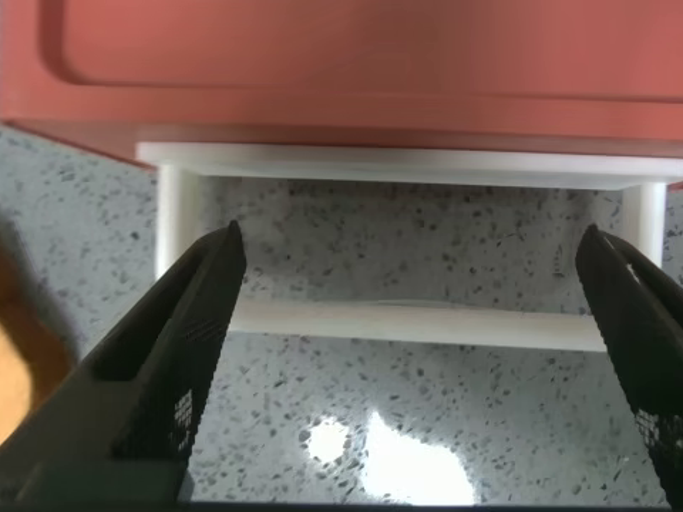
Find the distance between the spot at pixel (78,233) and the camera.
19.3 centimeters
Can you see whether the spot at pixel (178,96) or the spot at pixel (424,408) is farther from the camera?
The spot at pixel (424,408)
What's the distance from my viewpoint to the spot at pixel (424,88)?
10.1 centimeters
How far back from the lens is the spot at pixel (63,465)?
6.7 centimeters
